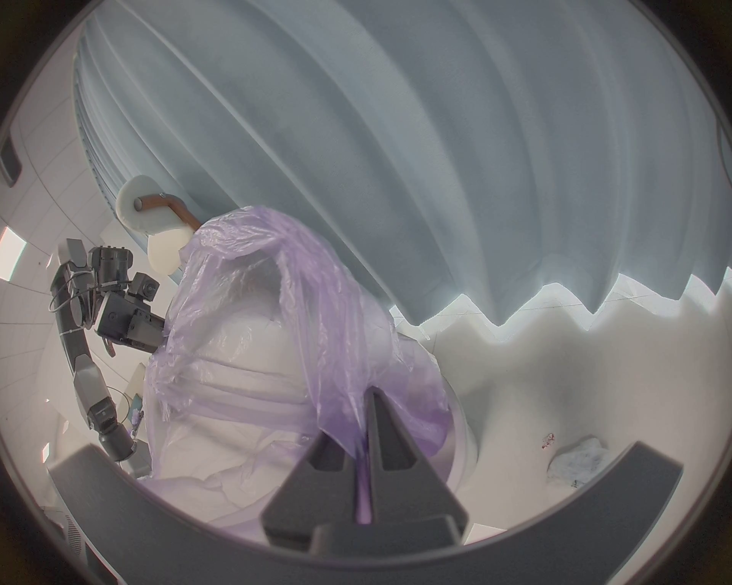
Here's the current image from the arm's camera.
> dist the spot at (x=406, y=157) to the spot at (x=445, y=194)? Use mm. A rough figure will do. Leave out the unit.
91
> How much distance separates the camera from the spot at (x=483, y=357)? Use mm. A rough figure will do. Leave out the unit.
392
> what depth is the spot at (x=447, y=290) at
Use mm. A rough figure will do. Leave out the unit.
486
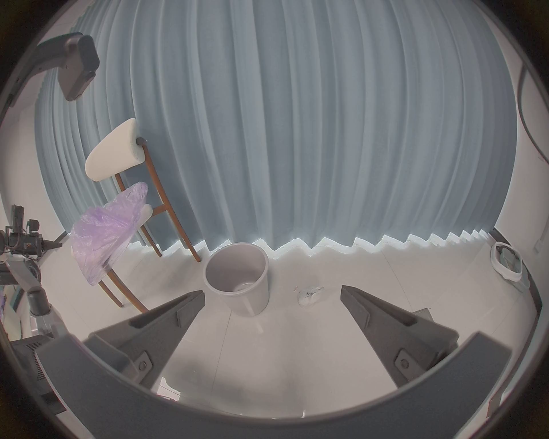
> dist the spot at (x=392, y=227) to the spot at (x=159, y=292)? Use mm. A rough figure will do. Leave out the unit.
1317
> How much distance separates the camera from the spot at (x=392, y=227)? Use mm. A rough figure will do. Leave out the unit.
728
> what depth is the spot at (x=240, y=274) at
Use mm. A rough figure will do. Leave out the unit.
632
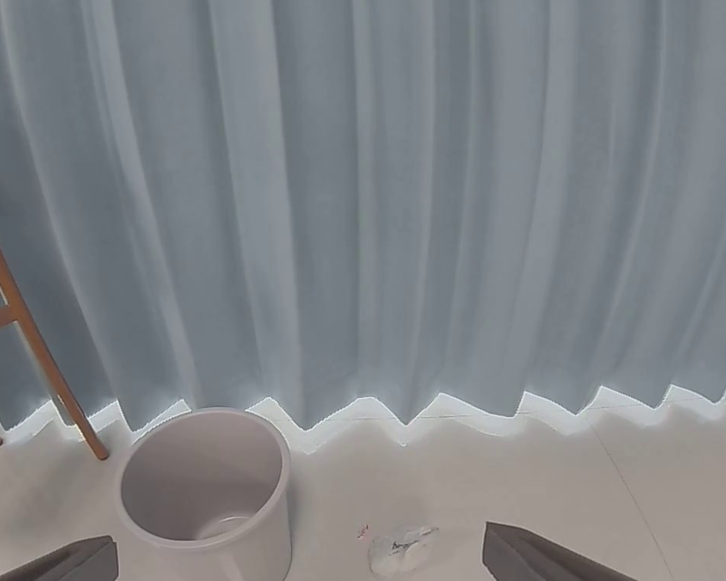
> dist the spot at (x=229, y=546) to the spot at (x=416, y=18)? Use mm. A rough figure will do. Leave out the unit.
703
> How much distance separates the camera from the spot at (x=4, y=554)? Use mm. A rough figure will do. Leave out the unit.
414
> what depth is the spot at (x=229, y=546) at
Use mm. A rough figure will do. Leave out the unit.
361
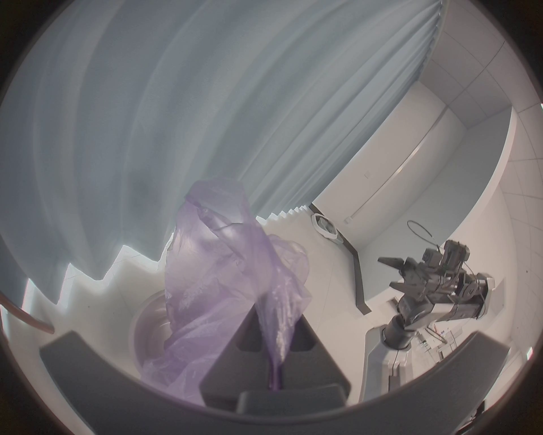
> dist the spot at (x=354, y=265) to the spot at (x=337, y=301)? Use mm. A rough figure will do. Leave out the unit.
981
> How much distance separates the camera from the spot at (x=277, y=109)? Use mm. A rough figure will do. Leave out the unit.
345
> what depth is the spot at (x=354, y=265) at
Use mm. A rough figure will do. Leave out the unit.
1779
